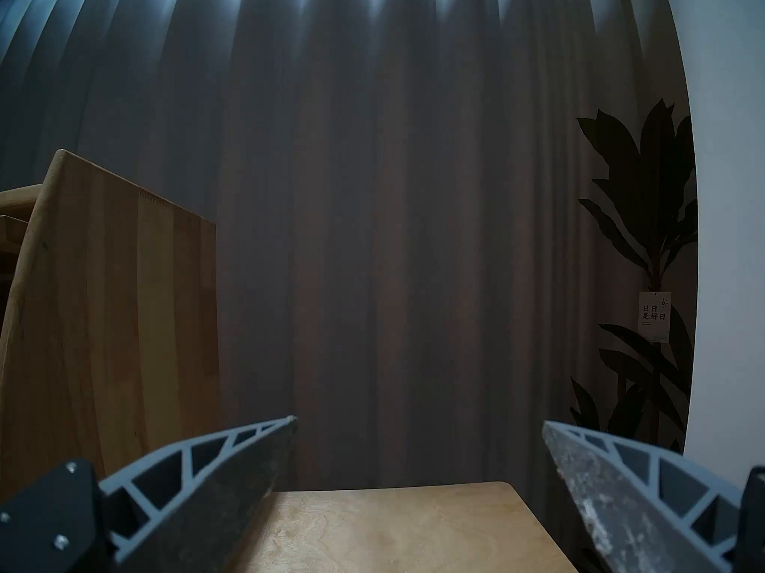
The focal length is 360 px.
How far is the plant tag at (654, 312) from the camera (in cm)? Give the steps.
Actual size ≈ 12.5 cm
Opposite edges: (654, 291), (654, 342)
Size in pixels = 342 - 291 = 51 px
Depth = focal length * actual size / size in pixels = 360 * 12.5 / 51 = 88.2 cm
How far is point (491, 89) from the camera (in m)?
1.06
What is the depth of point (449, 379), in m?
1.07
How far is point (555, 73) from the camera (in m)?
1.08
